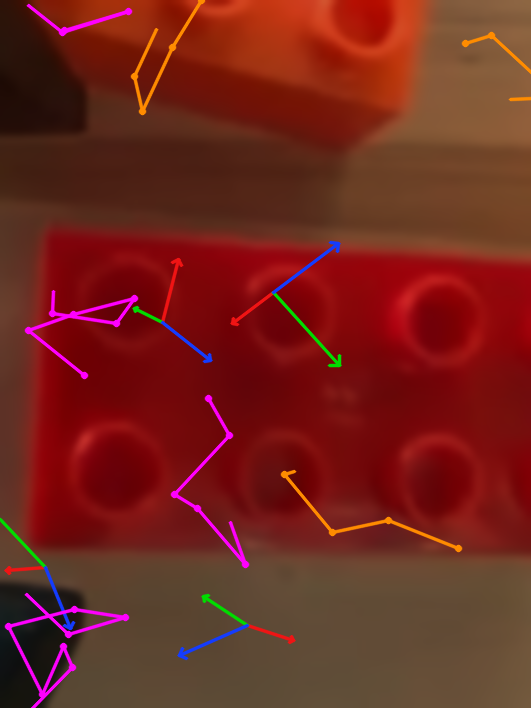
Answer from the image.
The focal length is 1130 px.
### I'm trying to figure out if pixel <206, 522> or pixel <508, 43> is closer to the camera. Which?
pixel <206, 522>

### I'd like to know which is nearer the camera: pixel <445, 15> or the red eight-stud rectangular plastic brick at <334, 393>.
the red eight-stud rectangular plastic brick at <334, 393>

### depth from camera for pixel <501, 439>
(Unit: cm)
11.8 cm

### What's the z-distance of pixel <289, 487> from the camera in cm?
11.2 cm

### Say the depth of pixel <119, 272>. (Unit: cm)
10.9 cm

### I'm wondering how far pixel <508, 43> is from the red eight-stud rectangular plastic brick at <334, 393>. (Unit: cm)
5.8 cm

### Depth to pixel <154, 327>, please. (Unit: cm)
10.9 cm

